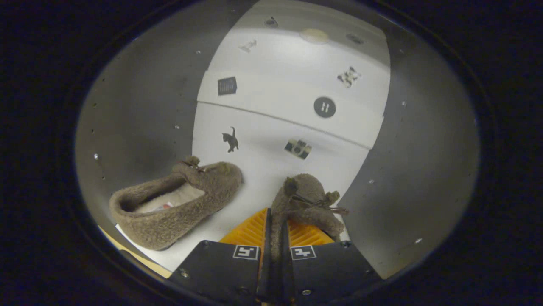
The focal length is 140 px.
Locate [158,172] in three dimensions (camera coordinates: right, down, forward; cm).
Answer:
(-19.8, 2.7, 17.0)

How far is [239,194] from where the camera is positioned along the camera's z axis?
25.7 centimetres

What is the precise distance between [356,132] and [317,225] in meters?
0.19

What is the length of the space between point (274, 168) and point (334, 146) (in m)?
0.12

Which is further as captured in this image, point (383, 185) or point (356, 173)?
point (356, 173)

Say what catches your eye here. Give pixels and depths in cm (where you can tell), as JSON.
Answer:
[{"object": "brown fuzzy slipper", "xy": [178, 204]}, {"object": "round dark badge", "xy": [324, 107], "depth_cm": 20.0}, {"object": "white floor panel", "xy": [254, 169], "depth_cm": 25.5}, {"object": "cat", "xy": [230, 139], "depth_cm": 23.8}]

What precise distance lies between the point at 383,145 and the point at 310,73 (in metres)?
0.18

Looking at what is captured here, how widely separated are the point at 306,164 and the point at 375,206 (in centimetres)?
14.3

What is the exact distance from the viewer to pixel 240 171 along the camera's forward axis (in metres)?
0.25

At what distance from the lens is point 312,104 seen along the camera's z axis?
7.89 inches

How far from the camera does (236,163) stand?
0.26 meters

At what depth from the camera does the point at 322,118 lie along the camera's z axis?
20.6 cm

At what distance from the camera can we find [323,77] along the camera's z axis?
0.600ft

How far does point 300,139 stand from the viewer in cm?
22.4

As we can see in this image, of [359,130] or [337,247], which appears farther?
[359,130]

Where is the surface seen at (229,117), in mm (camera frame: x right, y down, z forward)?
(-80, -81, 222)

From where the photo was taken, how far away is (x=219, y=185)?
176 mm

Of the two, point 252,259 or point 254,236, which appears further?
point 254,236
